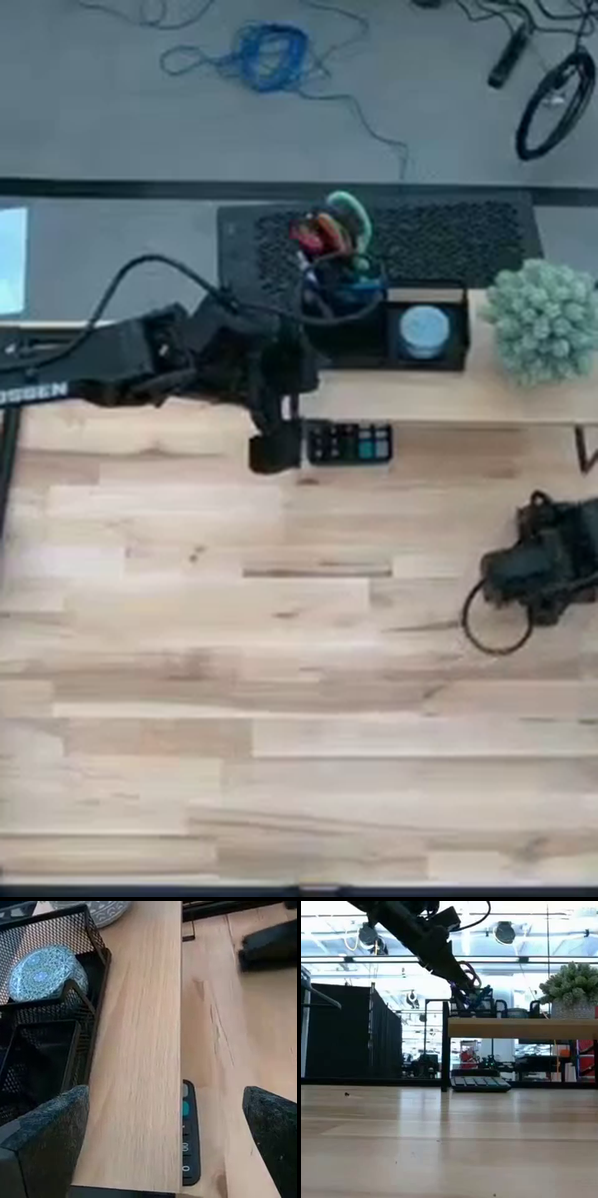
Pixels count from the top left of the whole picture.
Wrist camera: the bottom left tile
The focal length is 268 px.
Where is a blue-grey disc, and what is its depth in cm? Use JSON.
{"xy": [48, 975], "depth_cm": 20.9}
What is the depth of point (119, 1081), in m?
0.194
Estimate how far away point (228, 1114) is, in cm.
30.5
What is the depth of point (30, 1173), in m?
0.063
